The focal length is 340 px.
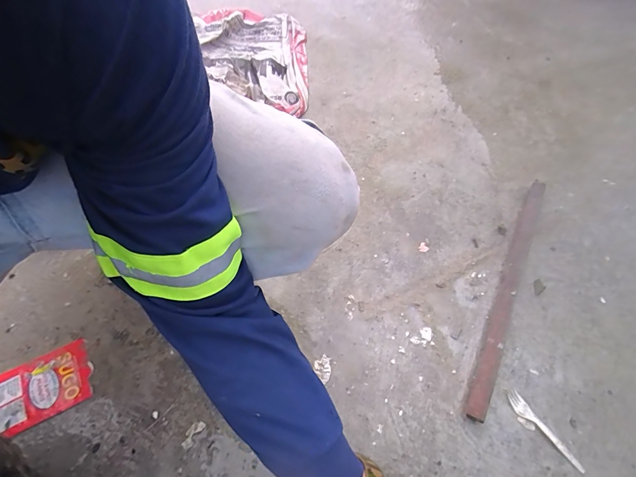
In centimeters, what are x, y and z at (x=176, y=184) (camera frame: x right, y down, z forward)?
(-9.1, -3.5, 21.6)

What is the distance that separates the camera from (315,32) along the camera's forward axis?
1047 mm

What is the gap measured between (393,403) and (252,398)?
35.8 cm

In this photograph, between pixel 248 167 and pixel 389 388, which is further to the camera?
pixel 389 388

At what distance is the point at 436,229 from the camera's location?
0.74 m

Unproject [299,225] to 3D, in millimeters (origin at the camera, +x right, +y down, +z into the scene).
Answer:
(-14, -10, 261)

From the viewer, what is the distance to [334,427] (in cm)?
30.5

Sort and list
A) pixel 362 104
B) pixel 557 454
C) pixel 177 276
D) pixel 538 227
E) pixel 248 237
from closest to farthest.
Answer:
1. pixel 177 276
2. pixel 248 237
3. pixel 557 454
4. pixel 538 227
5. pixel 362 104

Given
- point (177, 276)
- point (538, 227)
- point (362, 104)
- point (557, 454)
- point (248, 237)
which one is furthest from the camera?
point (362, 104)

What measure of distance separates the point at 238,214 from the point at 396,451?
0.48m

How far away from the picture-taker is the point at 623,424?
564 mm

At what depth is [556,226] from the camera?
0.77 meters

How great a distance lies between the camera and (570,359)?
0.61 m

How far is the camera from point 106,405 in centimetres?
52.5

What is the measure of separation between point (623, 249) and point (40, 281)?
46.89 inches

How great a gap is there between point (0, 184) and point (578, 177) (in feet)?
3.51

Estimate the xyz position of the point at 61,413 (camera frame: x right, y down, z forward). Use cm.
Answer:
(-39.1, 26.7, 51.1)

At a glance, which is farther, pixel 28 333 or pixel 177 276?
pixel 28 333

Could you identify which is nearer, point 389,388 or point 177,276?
point 177,276

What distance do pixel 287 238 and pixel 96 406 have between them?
485mm

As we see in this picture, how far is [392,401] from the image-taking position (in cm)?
56.5

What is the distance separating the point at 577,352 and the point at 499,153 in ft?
1.65

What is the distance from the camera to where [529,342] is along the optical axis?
62.7 centimetres
